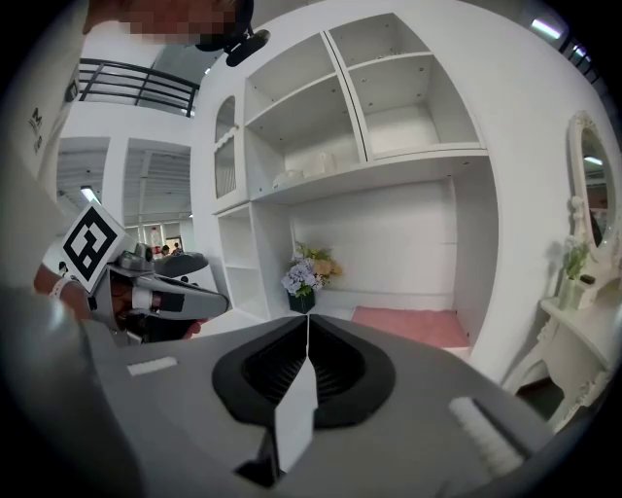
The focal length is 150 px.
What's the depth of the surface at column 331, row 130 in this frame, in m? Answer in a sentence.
In this image, the depth of the surface at column 331, row 130 is roughly 0.588 m.
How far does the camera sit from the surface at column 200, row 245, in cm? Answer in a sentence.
The range from the camera to the surface at column 200, row 245 is 152.3 cm.
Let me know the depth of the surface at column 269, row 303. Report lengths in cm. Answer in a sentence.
From the viewpoint of this photo, the surface at column 269, row 303 is 60.2 cm away.
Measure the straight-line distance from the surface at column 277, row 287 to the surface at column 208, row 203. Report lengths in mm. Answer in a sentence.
Between the surface at column 277, row 287 and the surface at column 208, row 203, the distance is 1231 mm.
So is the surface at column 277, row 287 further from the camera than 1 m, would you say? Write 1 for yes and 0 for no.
0
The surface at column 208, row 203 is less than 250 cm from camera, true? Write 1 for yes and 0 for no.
1
